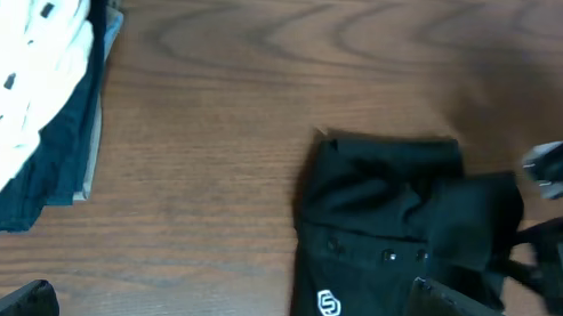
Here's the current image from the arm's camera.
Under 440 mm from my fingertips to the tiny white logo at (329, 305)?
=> Yep
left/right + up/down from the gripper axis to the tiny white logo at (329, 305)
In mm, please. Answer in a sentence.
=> The alignment correction needed for the tiny white logo at (329, 305) in the gripper frame is 93 mm to the right and 201 mm down.
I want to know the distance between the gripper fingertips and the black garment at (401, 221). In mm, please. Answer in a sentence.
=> The gap between the jaw tips and the black garment at (401, 221) is about 309 mm.
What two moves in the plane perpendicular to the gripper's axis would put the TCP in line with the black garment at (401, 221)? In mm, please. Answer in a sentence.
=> The alignment correction needed for the black garment at (401, 221) in gripper coordinates is 163 mm to the right and 132 mm down.
